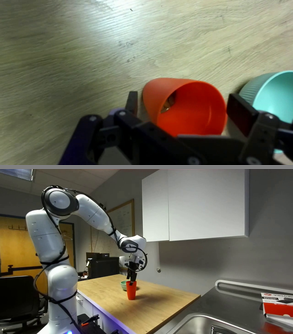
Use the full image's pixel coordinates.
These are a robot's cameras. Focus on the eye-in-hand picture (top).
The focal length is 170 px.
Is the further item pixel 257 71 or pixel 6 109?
pixel 257 71

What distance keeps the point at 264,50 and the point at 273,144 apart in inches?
14.31

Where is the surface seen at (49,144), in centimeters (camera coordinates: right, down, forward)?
(-16.2, 10.1, 27.8)

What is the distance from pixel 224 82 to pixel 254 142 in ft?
0.965

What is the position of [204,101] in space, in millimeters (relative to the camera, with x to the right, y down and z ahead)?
(77, 25, 226)

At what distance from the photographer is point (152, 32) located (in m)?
0.300

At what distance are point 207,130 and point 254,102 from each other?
0.458ft

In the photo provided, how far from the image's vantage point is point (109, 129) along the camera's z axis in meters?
0.111

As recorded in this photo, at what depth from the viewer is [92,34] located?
274 millimetres

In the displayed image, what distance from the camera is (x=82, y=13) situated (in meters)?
0.267

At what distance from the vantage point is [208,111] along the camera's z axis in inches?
8.73

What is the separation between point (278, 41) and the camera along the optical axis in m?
0.378

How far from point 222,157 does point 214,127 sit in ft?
0.449

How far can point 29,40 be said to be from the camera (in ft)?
0.827

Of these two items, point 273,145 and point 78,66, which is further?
point 78,66

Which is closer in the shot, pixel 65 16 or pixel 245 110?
pixel 245 110

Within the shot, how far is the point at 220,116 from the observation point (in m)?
0.204
